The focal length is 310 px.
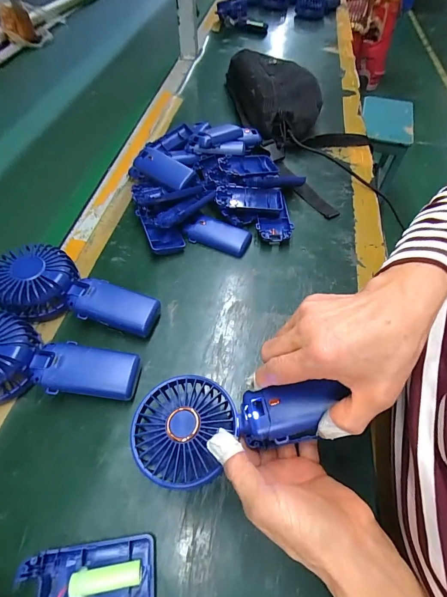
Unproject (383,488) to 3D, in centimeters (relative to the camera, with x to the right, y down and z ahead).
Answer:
(13.5, 16.1, 26.5)

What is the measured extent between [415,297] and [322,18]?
122.3 centimetres

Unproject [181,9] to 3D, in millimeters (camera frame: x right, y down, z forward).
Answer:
(-99, -685, 745)

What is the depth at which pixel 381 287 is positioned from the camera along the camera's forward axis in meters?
0.23

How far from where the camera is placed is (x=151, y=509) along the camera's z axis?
0.26 m

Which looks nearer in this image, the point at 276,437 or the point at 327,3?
the point at 276,437

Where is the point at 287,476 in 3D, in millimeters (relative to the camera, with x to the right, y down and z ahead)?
(50, 137, 242)

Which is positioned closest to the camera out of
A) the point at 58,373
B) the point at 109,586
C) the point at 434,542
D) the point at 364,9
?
the point at 434,542

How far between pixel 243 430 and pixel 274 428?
3.5 centimetres

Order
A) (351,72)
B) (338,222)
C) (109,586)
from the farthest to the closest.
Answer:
(351,72) → (338,222) → (109,586)

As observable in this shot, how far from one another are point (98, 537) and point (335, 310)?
25.3 cm

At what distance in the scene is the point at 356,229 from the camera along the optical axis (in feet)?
1.48

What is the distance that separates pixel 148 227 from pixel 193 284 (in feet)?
0.35

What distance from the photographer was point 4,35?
83.5 cm

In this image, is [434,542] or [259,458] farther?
[259,458]

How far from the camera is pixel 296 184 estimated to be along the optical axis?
1.576 ft

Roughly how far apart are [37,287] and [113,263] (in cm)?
9.8

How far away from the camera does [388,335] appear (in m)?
0.20

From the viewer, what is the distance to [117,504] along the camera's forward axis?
0.852 ft

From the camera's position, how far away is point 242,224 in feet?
1.44

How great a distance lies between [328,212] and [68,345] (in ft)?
1.28

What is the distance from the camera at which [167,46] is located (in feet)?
2.54

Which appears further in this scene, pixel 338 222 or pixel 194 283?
pixel 338 222
